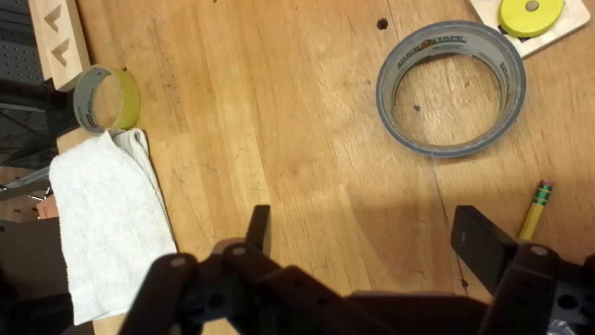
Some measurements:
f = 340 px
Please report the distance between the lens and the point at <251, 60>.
34.0 centimetres
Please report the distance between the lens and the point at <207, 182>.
36.5 centimetres
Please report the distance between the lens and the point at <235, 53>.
34.6 centimetres
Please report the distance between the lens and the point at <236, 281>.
10.7 centimetres
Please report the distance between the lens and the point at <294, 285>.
9.0 centimetres
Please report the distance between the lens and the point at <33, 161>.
156.3 centimetres
